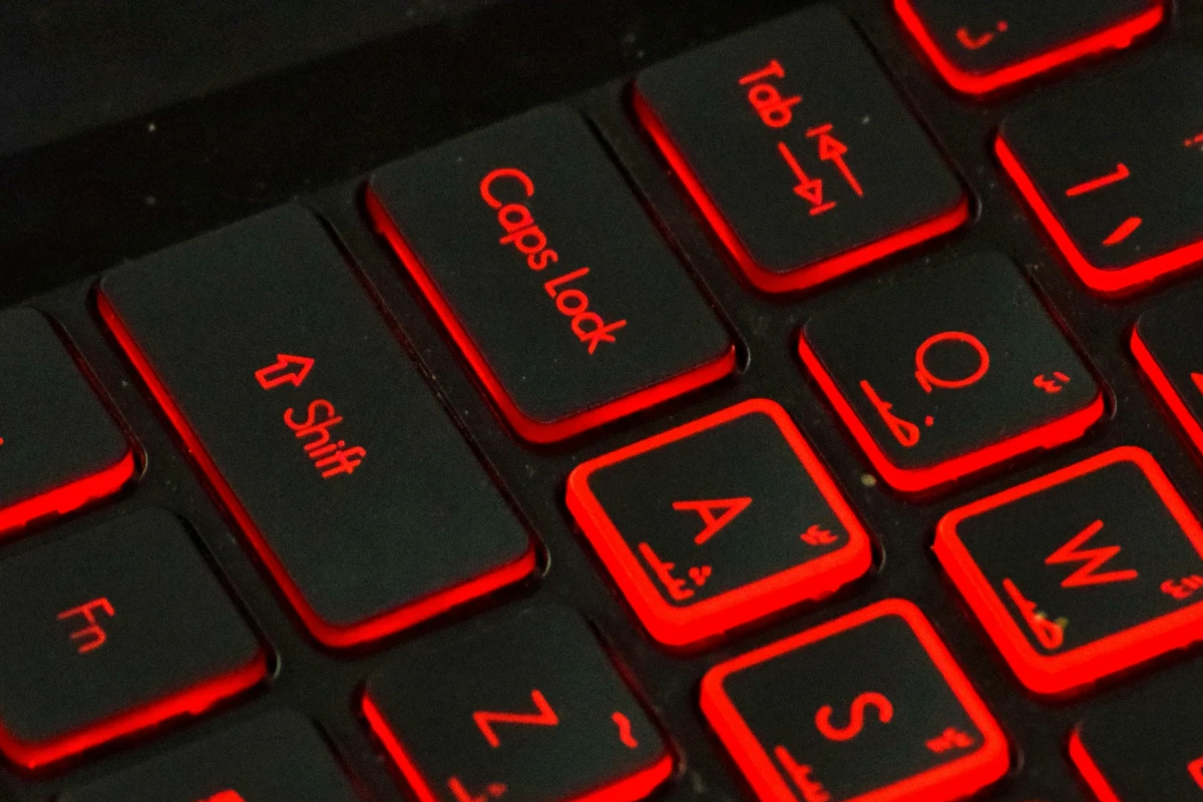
the black keycap at pixel column 315, row 427 max extent - 3 centimetres
depth reading for the black keycap at pixel column 315, row 427 - 28 centimetres
